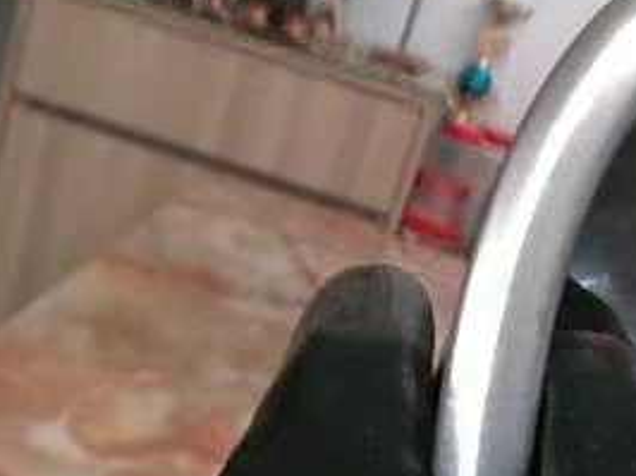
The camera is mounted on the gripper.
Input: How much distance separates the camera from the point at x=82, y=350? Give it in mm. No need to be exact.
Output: 625 millimetres
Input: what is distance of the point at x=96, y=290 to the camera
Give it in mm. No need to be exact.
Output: 737 millimetres
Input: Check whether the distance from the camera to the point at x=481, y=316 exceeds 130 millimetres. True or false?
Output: false
